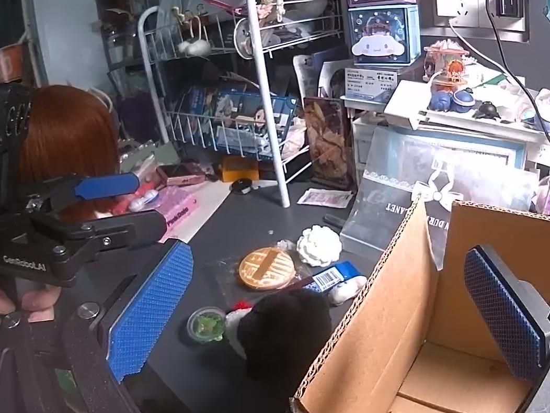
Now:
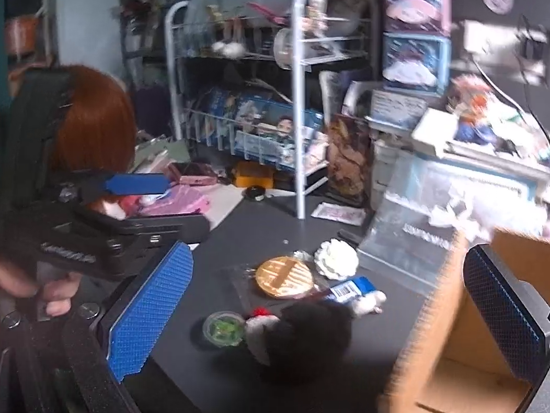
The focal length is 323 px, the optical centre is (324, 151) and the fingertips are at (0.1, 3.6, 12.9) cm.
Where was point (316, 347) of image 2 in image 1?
[287, 339]
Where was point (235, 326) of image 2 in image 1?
[217, 322]
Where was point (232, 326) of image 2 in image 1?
[214, 321]
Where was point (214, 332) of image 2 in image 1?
[197, 328]
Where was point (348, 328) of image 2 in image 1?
[324, 317]
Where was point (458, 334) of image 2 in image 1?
[441, 318]
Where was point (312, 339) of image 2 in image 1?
[284, 331]
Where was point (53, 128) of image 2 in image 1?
[8, 142]
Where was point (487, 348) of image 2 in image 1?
[478, 336]
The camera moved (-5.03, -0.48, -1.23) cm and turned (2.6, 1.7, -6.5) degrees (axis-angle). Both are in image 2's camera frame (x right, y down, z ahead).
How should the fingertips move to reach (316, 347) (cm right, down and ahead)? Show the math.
Match in image 1: (287, 339)
Lens distortion: too large to triangulate
Depth ~ 24.2 cm
Right of the camera ~ -0.8 cm
Down from the camera ~ 16.9 cm
From the fingertips = (right, down, depth) - fingertips = (-0.8, 16.9, 24.2) - (0.1, 3.6, 12.9) = (-0.9, 13.3, 11.3) cm
Is that point where the fingertips would close? no
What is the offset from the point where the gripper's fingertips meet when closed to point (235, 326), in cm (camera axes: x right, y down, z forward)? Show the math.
Match in image 1: (217, 322)
Lens distortion: too large to triangulate
Depth ~ 29.9 cm
Right of the camera ~ -9.6 cm
Down from the camera ~ 18.7 cm
From the fingertips = (right, down, depth) - fingertips = (-9.6, 18.7, 29.9) - (0.1, 3.6, 12.9) = (-9.7, 15.1, 17.0) cm
Is that point where the fingertips would close? no
